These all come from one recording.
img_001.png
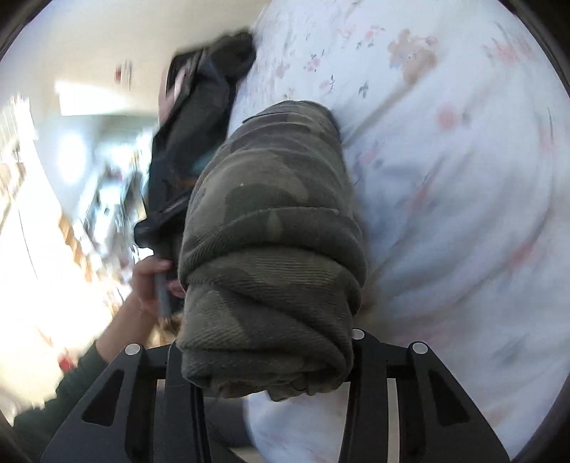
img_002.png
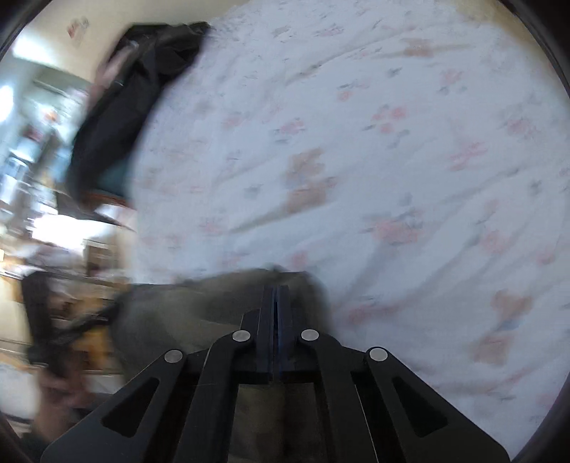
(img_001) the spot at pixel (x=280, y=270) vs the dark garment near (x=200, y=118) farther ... The dark garment near (x=200, y=118).
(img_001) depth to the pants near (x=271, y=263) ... 72 millimeters.
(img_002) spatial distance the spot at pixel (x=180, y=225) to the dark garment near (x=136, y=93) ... 548 millimeters.
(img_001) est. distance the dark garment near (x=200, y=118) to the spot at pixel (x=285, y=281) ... 641 millimeters.
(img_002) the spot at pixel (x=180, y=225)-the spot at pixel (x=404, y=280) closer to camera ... The spot at pixel (x=404, y=280).
